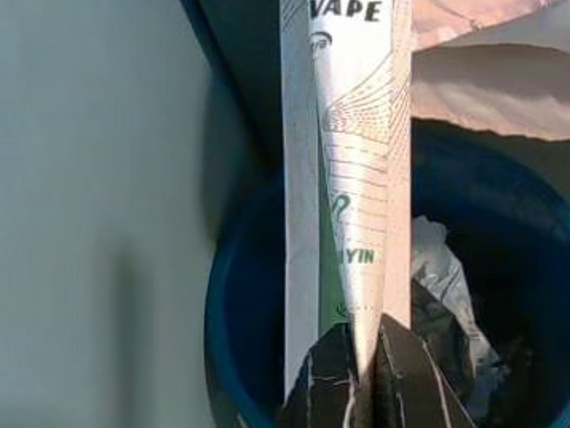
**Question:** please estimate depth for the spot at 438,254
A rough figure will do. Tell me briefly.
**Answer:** About 618 mm.

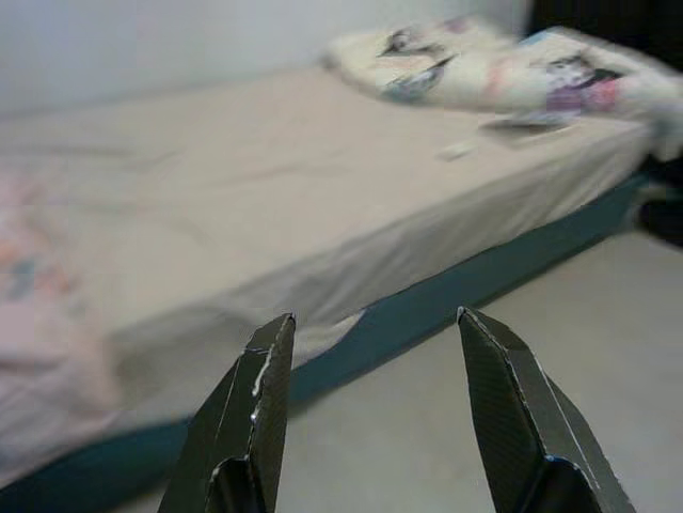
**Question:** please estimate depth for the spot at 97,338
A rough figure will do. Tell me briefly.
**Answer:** About 562 mm.

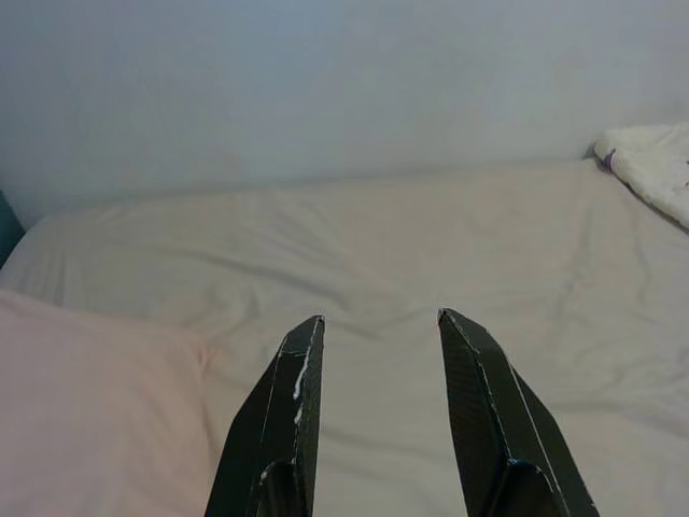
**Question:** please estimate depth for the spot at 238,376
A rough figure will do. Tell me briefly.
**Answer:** About 555 mm.

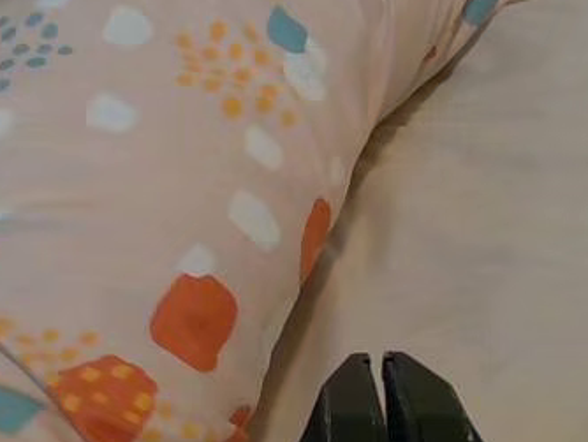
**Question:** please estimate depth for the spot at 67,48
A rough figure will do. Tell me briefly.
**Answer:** About 284 mm.

